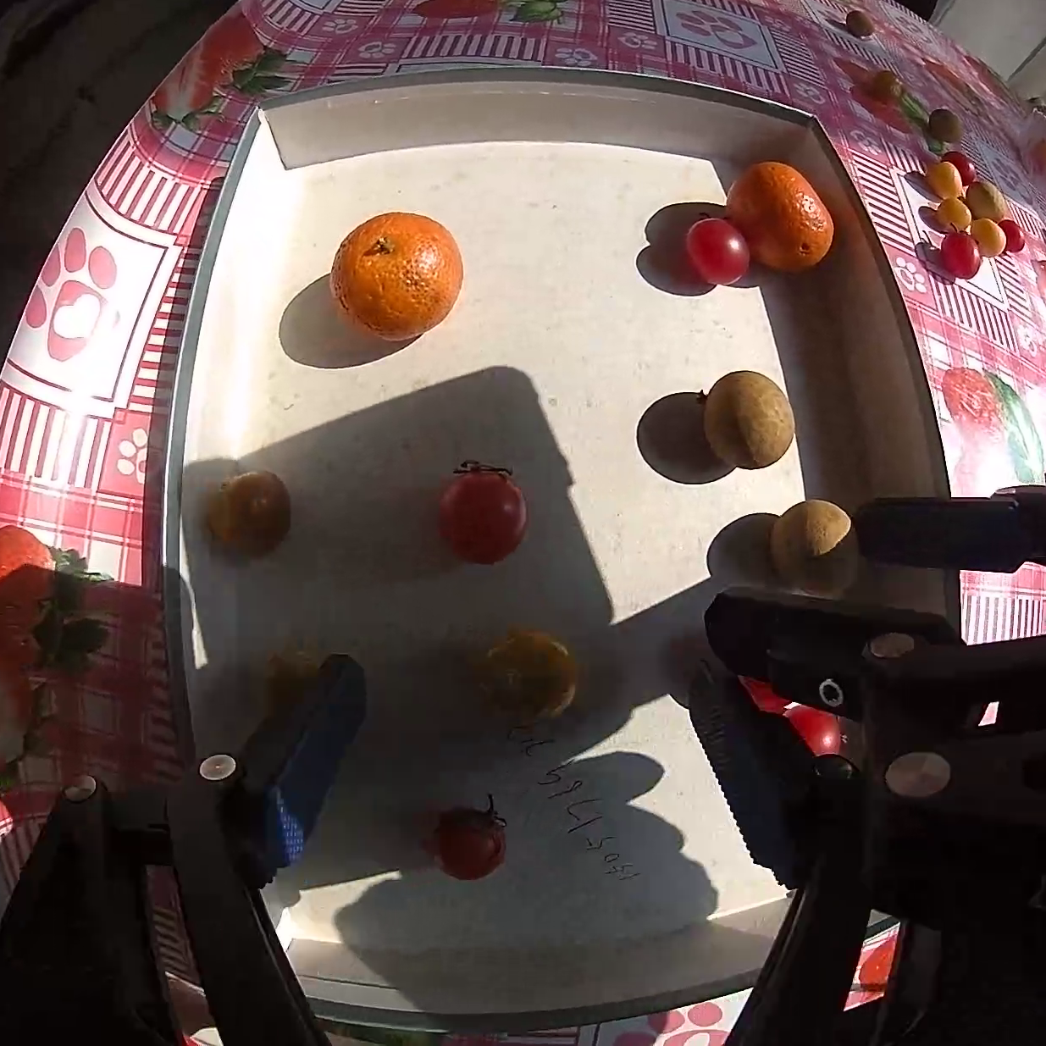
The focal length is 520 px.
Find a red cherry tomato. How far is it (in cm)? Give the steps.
Location: (480, 505)
Endpoints: (471, 562), (494, 468)
Apparent span = sqrt((494 - 471)**2 + (562 - 468)**2) = 97 px
Actual span ~ 2.3 cm
Depth = focal length * actual span / apparent span = 520 * 2.3 / 97 = 12.3 cm
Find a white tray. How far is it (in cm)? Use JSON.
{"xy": [546, 172], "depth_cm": 15.9}
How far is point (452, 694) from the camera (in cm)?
13.4
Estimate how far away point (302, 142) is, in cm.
14.5
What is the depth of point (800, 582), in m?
0.13
